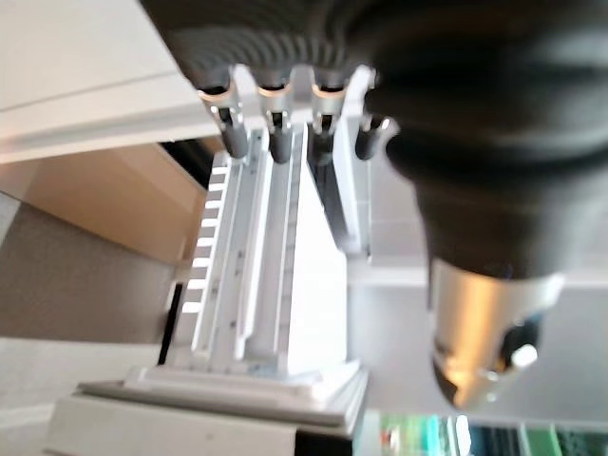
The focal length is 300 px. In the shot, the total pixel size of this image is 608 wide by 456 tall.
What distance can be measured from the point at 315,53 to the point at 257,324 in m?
0.383

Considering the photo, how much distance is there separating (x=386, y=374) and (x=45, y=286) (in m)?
0.936

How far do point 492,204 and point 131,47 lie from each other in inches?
14.07

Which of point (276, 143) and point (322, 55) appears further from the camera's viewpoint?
point (276, 143)

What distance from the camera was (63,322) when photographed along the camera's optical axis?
2.501ft

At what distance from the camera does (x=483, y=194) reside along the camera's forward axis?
2.46 inches

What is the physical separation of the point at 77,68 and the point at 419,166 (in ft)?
1.292

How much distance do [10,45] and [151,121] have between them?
13.4 cm

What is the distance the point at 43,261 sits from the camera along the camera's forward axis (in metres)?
0.741

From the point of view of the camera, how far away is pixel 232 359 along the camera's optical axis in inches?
15.71

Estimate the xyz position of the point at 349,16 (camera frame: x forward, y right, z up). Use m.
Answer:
(0.055, 0.007, 0.042)

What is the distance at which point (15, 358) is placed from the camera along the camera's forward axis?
683mm

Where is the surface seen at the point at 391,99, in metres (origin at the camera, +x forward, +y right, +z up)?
(0.061, 0.017, 0.030)

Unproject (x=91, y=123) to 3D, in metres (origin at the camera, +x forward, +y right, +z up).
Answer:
(0.369, -0.270, 0.150)

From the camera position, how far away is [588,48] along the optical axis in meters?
0.042

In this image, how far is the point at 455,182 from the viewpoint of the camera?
64 mm

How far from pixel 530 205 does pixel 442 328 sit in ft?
0.194

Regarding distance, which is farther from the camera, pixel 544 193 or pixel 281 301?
pixel 281 301

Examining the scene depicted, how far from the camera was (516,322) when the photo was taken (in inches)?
3.56

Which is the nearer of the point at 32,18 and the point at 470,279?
the point at 470,279

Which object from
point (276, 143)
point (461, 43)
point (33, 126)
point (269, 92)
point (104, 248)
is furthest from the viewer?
point (104, 248)

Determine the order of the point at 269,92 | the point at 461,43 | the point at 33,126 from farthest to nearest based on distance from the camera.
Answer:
the point at 33,126 > the point at 269,92 > the point at 461,43

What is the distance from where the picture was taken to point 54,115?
1.180 ft
